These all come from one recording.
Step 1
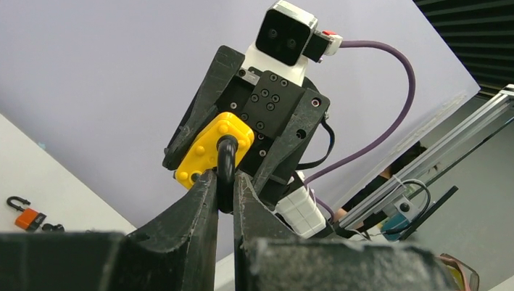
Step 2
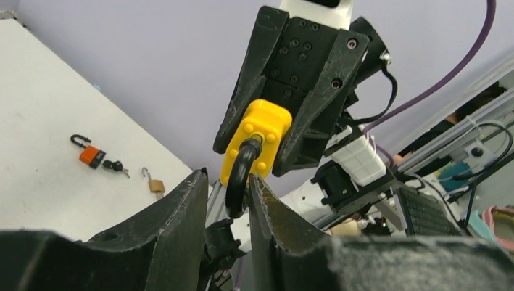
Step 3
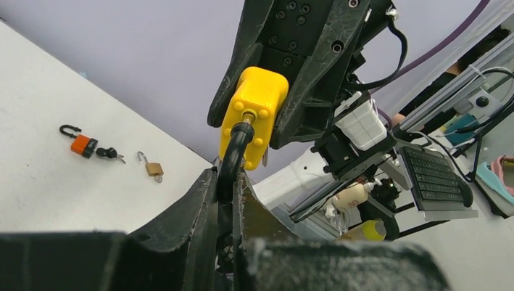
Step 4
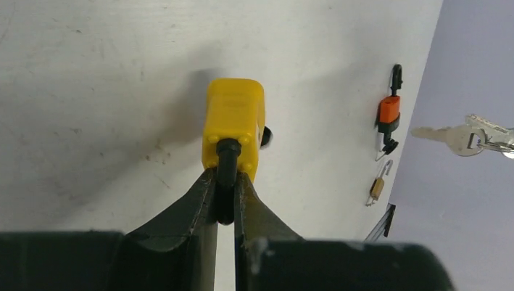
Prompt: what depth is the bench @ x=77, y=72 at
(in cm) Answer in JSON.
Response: {"result_cm": 12.1}

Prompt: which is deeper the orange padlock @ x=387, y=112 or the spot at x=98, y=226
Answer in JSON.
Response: {"result": "orange padlock @ x=387, y=112"}

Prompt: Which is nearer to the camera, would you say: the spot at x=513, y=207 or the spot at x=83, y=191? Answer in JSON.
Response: {"result": "spot at x=83, y=191"}

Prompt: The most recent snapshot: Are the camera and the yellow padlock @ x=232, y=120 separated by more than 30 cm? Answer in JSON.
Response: {"result": false}

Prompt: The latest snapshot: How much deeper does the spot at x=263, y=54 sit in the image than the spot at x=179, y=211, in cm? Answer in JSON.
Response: {"result_cm": 11.9}

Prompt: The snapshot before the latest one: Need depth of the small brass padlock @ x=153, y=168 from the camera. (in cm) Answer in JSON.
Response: {"result_cm": 73.6}

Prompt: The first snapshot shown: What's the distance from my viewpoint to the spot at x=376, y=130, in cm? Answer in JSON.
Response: {"result_cm": 86.3}

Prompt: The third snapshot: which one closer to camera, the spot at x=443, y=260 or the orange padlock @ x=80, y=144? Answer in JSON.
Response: {"result": "orange padlock @ x=80, y=144"}

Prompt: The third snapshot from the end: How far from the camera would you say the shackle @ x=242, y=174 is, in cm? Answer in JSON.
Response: {"result_cm": 13.7}

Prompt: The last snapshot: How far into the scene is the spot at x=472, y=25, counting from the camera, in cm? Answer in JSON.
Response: {"result_cm": 57.7}

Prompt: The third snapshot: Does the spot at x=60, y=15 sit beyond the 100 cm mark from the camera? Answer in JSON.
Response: {"result": false}

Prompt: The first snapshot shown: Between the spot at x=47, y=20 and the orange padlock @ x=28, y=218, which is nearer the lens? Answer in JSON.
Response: {"result": "orange padlock @ x=28, y=218"}

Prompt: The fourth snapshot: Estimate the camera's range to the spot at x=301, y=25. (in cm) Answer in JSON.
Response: {"result_cm": 23.5}

